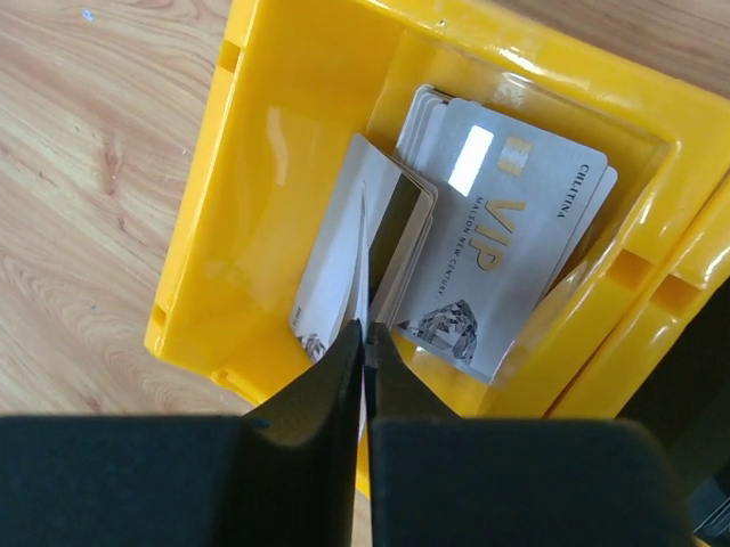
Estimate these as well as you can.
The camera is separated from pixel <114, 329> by 31.6 centimetres.
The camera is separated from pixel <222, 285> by 18.0 centimetres.
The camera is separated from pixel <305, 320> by 22.4 centimetres.
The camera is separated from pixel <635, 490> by 3.0 centimetres.
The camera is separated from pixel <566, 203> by 15.1 centimetres.
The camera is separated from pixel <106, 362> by 32.9 centimetres.
